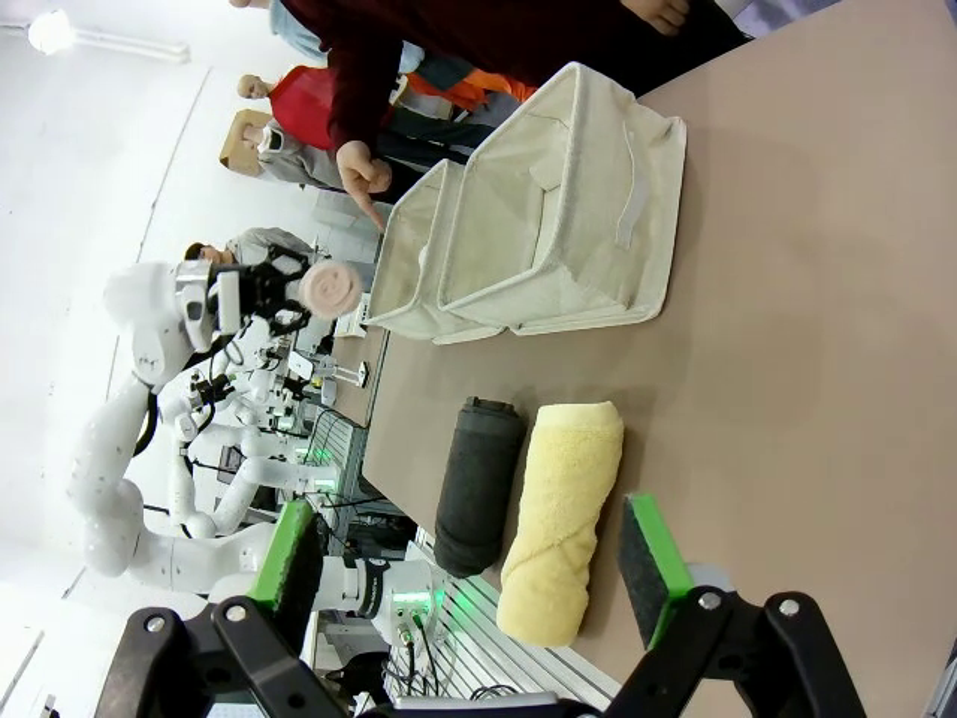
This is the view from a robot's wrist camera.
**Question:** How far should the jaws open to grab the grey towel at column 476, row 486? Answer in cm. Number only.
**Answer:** 8.0

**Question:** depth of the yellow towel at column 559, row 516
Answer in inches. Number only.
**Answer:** 17.3

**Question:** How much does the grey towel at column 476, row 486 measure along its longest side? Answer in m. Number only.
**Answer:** 0.213

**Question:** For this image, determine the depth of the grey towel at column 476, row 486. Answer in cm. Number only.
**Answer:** 59.5

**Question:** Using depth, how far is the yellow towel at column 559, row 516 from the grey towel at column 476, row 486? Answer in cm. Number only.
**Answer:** 17.0

